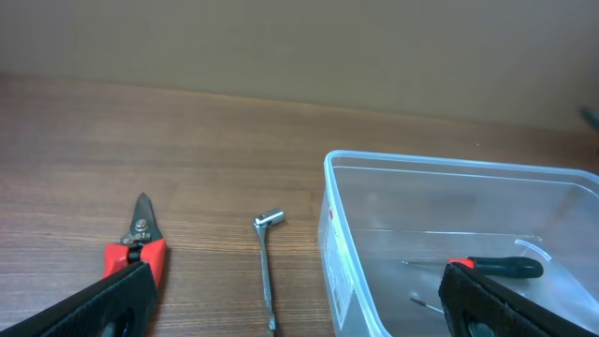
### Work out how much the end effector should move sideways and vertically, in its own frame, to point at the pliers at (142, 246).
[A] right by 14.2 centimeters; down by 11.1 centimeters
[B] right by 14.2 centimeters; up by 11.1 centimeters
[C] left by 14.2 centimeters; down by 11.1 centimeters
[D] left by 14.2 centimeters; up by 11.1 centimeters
[C] left by 14.2 centimeters; down by 11.1 centimeters

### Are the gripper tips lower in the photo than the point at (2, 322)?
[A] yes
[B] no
[B] no

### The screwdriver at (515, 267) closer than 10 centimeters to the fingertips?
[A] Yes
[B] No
[B] No

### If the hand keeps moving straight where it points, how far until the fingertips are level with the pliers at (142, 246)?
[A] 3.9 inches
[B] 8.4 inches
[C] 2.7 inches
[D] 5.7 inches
[D] 5.7 inches

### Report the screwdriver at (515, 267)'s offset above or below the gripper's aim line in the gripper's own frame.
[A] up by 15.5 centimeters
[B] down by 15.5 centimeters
[B] down by 15.5 centimeters

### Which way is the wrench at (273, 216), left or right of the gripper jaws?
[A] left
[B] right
[A] left

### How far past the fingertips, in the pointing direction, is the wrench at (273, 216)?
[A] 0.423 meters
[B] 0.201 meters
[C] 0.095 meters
[B] 0.201 meters

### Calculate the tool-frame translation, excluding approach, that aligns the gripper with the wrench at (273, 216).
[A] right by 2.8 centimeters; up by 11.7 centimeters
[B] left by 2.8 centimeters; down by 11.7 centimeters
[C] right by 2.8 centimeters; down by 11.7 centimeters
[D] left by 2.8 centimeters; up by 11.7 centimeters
[B] left by 2.8 centimeters; down by 11.7 centimeters

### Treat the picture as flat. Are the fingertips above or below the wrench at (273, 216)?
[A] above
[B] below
[B] below

